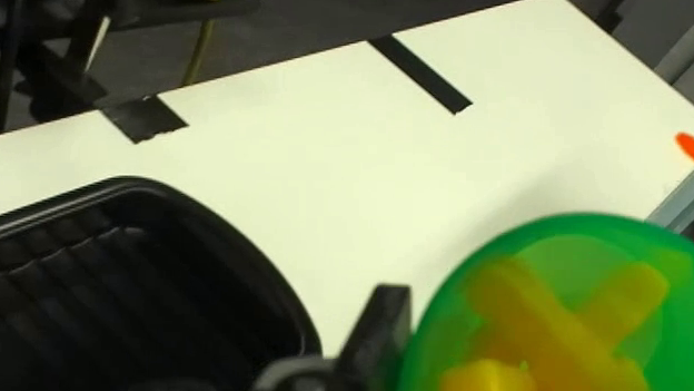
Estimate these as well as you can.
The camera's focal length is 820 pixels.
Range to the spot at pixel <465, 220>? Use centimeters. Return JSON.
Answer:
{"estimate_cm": 60.9}
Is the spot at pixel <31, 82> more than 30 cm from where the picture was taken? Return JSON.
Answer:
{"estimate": true}
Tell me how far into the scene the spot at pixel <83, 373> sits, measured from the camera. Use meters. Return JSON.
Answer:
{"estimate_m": 0.376}
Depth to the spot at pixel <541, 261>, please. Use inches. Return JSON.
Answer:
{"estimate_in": 5.9}
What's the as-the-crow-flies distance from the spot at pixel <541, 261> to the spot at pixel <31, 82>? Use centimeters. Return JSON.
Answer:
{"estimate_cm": 42.6}
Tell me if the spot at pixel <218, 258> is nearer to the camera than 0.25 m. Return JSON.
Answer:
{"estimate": false}
